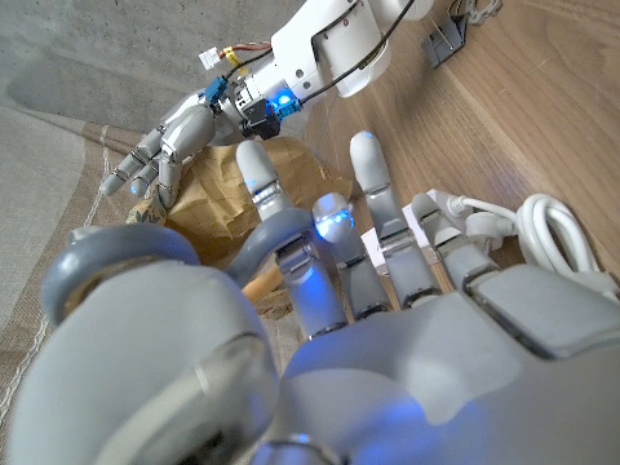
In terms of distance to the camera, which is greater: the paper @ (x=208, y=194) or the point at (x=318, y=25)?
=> the paper @ (x=208, y=194)
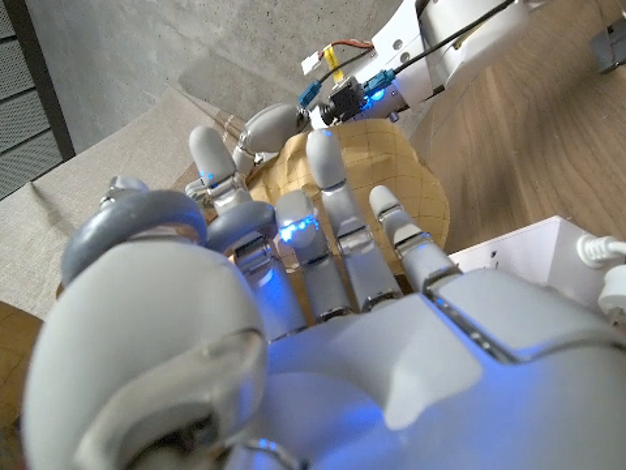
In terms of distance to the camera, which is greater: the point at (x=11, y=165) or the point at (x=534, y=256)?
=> the point at (x=11, y=165)
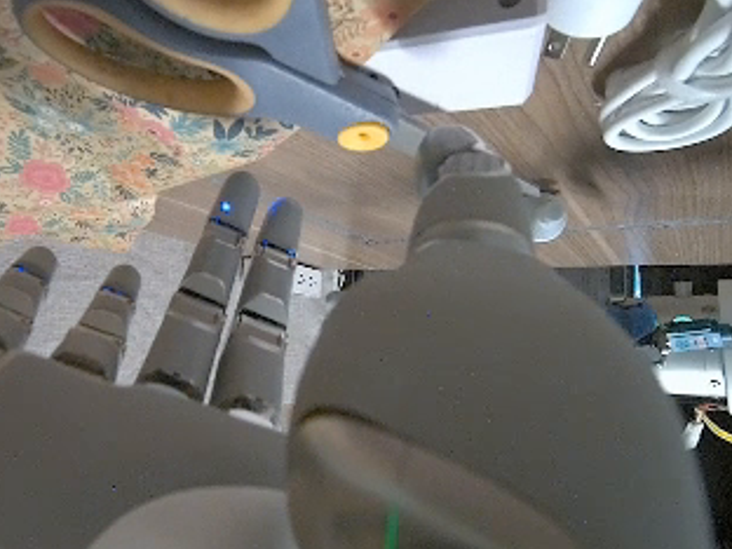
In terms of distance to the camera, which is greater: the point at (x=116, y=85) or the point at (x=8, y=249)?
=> the point at (x=8, y=249)
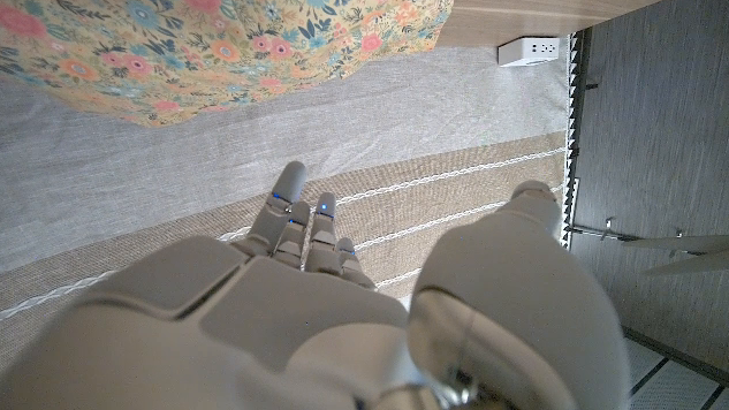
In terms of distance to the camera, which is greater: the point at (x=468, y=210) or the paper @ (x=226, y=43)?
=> the point at (x=468, y=210)
